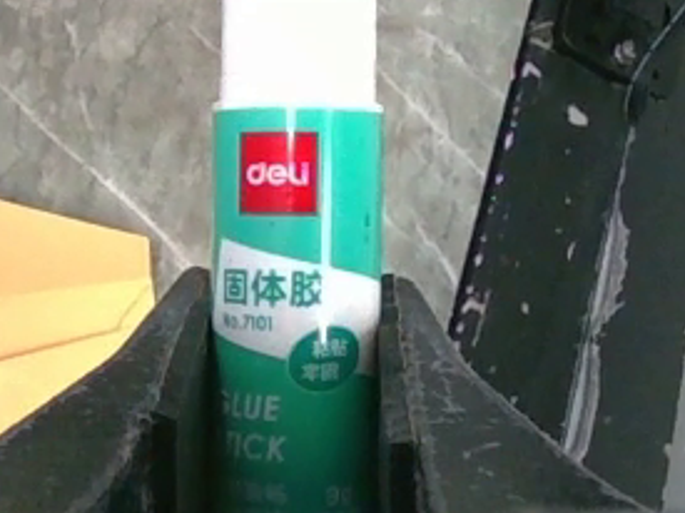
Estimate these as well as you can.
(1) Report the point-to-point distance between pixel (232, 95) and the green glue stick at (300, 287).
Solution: 0.9 inches
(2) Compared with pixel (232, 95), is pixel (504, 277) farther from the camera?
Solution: yes
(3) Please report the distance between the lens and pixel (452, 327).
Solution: 18.4 inches
